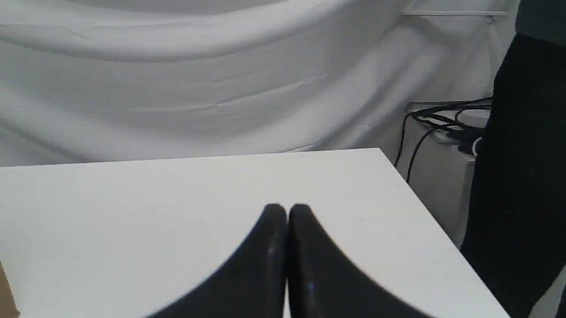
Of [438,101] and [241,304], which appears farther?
[438,101]

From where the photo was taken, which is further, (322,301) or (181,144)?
(181,144)

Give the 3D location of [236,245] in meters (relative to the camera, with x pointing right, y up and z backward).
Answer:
(-0.055, -0.119, -0.439)

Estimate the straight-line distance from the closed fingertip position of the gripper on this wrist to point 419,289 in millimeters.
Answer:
310

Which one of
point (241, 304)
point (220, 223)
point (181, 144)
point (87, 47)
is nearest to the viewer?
point (241, 304)

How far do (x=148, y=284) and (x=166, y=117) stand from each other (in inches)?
29.45

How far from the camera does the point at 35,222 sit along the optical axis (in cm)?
49.4

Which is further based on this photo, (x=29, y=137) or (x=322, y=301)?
(x=29, y=137)

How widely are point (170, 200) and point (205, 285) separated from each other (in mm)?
481

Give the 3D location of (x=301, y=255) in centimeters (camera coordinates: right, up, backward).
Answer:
(0.3, -2.6, -8.6)

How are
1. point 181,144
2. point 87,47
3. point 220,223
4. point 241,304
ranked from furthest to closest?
point 181,144 > point 87,47 > point 220,223 > point 241,304

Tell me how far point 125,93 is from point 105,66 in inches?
3.36

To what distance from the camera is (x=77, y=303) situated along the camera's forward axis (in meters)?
0.38

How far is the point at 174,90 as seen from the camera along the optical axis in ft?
3.44

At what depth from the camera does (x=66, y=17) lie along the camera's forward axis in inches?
36.36

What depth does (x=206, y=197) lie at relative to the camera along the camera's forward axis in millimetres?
529

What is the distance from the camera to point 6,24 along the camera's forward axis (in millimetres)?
911

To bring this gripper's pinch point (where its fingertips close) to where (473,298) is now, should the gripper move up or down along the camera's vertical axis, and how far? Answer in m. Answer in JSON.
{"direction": "down", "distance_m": 0.119}

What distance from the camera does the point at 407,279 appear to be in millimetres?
392

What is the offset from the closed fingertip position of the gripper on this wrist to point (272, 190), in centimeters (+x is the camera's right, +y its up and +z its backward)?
(-2.0, -4.3, -41.6)

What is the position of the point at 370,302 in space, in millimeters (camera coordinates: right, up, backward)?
(13, -27, -66)

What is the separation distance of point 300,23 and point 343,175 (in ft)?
1.77

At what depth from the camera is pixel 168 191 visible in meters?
0.55

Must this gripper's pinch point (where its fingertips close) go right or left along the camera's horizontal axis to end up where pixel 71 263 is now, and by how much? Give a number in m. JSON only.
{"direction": "left", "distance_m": 0.226}

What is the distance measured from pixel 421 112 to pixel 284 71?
1.419 ft

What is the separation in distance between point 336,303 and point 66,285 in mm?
418

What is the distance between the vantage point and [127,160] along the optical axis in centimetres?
113.4
